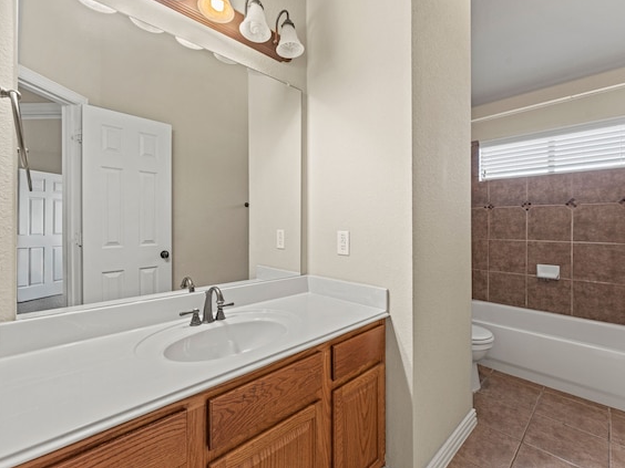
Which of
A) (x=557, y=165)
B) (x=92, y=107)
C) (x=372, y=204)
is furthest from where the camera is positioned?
(x=557, y=165)

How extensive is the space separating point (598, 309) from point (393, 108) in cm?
257

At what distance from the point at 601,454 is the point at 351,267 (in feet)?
5.24

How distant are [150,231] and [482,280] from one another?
312 cm

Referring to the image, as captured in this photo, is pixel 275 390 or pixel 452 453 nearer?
pixel 275 390

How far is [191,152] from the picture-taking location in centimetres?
139

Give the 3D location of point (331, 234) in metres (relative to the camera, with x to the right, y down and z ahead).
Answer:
(0.10, 0.00, 1.63)

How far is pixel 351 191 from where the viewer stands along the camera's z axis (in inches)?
60.0

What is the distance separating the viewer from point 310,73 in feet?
5.66

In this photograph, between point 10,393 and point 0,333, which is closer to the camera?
point 10,393

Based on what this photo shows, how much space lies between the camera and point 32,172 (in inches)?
40.4

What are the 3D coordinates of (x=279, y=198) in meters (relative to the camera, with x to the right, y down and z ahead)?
(-0.18, -0.20, 1.73)

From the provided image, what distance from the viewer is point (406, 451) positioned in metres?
1.35

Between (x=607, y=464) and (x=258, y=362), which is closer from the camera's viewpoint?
(x=258, y=362)

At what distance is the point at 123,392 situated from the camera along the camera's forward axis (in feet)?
2.34

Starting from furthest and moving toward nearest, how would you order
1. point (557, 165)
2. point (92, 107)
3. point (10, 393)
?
point (557, 165), point (92, 107), point (10, 393)

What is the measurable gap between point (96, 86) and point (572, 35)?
2.81 m

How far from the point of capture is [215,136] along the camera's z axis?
4.87ft

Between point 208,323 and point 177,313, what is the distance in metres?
0.15

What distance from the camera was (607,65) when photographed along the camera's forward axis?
2370 mm

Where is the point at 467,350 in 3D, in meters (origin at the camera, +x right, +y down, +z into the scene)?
(0.88, 0.66, 1.74)

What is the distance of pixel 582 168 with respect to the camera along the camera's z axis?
2.55m

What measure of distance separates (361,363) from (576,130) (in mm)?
2822
